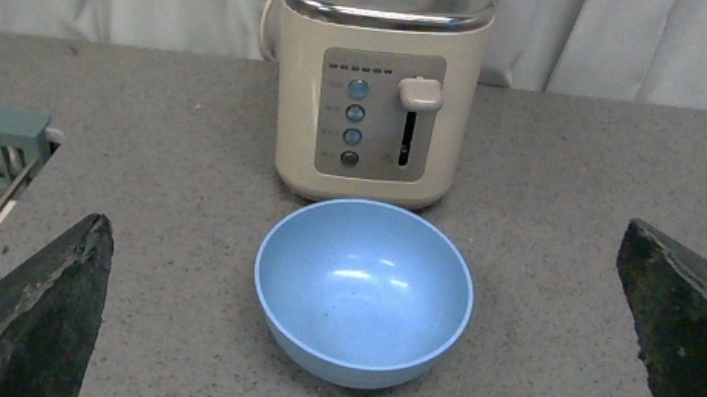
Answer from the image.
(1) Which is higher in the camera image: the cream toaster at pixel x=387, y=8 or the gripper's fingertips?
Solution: the cream toaster at pixel x=387, y=8
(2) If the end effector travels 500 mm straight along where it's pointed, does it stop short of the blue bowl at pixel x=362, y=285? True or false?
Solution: false
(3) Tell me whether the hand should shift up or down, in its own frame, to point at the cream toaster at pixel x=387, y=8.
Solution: down
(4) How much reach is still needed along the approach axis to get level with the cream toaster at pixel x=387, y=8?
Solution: 0.31 m
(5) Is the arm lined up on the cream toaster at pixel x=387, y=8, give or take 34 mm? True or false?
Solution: false
